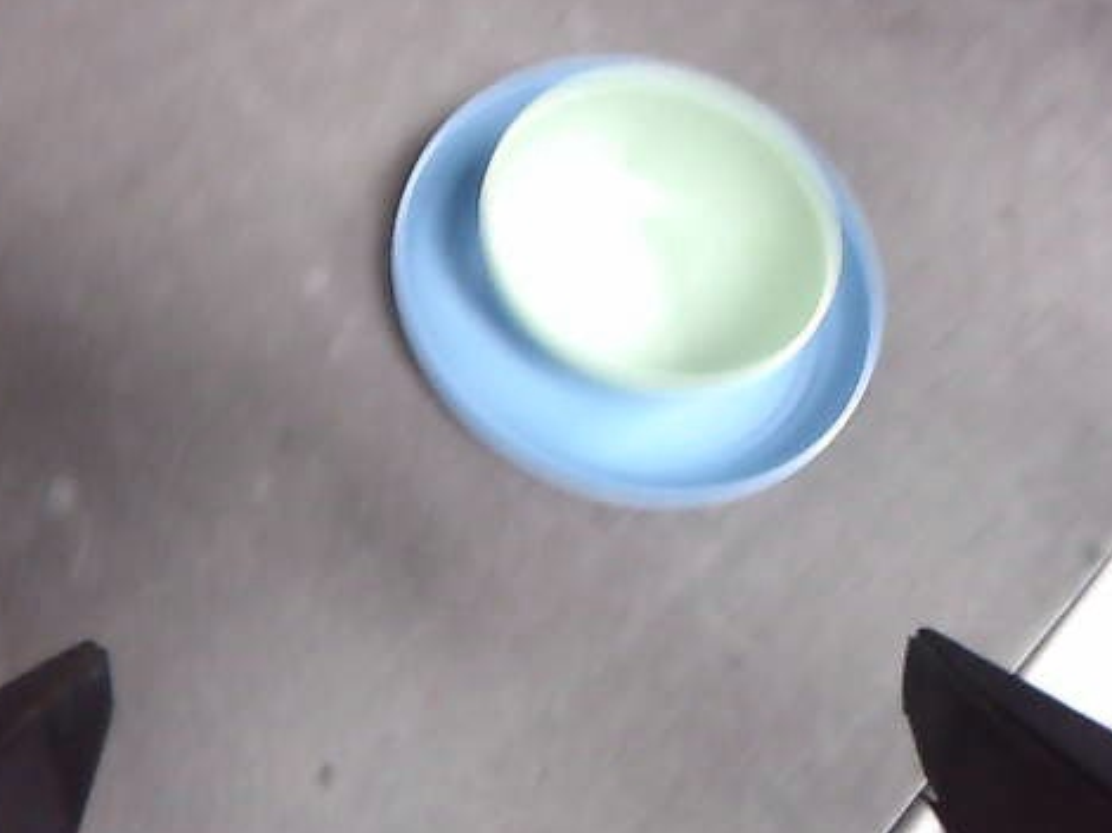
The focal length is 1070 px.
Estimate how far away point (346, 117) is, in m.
0.467
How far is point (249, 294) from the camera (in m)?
0.428
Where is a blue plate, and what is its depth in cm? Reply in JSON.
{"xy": [628, 448], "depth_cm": 42.6}
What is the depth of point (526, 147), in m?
0.428
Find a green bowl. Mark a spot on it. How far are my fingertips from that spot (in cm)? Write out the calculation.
Where the fingertips would meet: pixel (520, 666), depth ≈ 12.3 cm
Green bowl: pixel (661, 228), depth ≈ 46.3 cm
Ahead = object depth - fingertip depth = 46.3 - 12.3 = 34.0 cm
Right of the fingertips ≈ 6.3 cm
Down from the fingertips ≈ -10.7 cm
Distance = √(ahead² + right² + down²) = √(34.0² + 6.3² + (-10.7)²) = 36.2 cm
